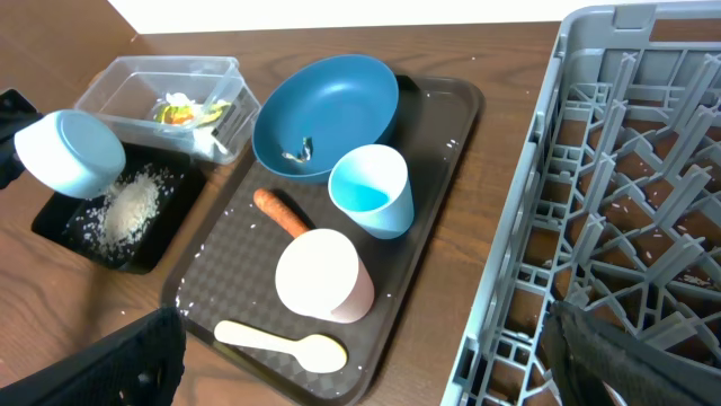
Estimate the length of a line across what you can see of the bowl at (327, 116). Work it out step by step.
Physical span ≈ 20.1 cm
Edges: (260, 161), (392, 72)
Span in the image = √((392 − 260)² + (161 − 72)²) = 159 px
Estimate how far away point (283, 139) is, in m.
0.509
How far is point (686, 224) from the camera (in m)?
0.305
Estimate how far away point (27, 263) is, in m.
0.606
